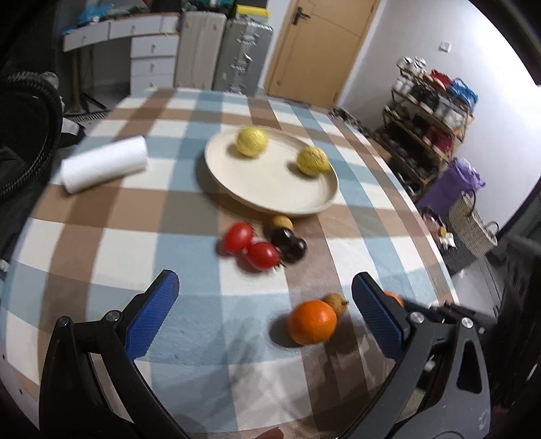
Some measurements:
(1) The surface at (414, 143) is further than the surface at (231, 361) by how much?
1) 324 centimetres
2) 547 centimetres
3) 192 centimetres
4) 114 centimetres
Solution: 4
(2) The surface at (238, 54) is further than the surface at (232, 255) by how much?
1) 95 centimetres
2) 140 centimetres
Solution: 1
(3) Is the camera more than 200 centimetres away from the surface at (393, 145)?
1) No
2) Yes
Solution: 1
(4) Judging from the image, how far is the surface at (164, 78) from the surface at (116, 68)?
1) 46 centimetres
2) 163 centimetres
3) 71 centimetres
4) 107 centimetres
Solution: 3
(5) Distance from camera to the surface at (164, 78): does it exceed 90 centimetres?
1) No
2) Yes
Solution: 2
